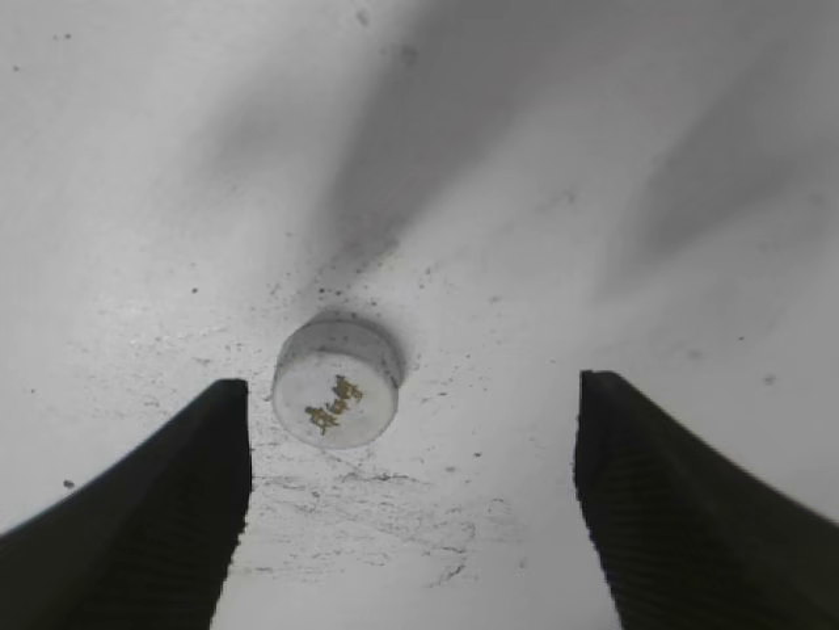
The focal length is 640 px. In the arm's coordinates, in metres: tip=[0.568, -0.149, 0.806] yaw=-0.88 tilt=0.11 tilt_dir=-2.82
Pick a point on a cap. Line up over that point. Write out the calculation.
Cap: at (337, 383)
Where the gripper would land: (419, 331)
Offset right in the picture ≈ -0.017 m
Offset up in the picture ≈ -0.005 m
Picture right, in the arm's axes = (cos(yaw), sin(yaw)) = (cos(-0.88), sin(-0.88)) = (0.637, -0.771)
Picture up, in the arm's axes = (-sin(yaw), cos(yaw)) = (0.771, 0.637)
Move = offset right × picture right + offset up × picture up = -0.017 × (0.637, -0.771) + (-0.005) × (0.771, 0.637) = (-0.015, 0.010) m
New position = tip + move = (0.568, -0.149) + (-0.015, 0.010) = (0.553, -0.139) m
Length of the move = √((-0.015)² + 0.010²) = 0.018 m
Lined up to begin with (within 0.02 m)? 0.018 < 0.02, so yes
